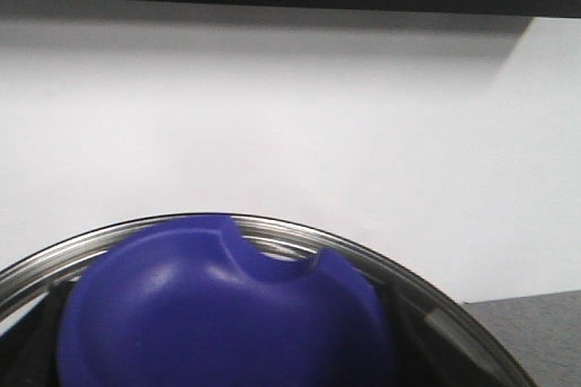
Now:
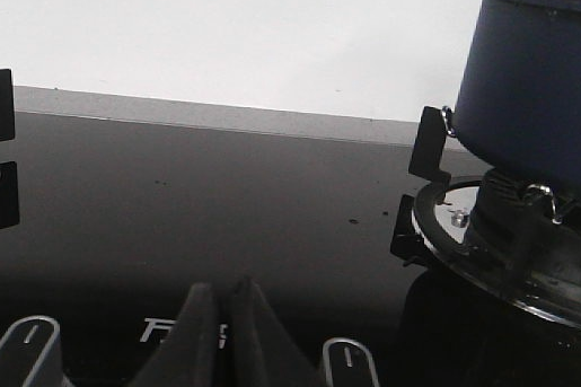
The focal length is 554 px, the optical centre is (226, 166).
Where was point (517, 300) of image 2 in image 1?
out of view
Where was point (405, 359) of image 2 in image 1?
out of view
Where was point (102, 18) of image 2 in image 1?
out of view
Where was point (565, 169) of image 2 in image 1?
out of view
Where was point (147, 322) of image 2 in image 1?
out of view
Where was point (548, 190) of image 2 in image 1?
out of view
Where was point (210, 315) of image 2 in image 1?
on the gripper
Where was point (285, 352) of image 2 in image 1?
on the gripper
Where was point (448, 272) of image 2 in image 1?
out of view
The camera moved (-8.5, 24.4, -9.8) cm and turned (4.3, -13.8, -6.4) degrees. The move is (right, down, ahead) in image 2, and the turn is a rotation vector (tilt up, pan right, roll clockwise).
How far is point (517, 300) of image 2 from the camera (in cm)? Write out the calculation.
Match in image 1: out of view, so can't triangulate
Depth ~ 27.6 cm
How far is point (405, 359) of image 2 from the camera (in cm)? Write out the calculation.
Match in image 1: out of view, so can't triangulate
Depth ~ 23.8 cm
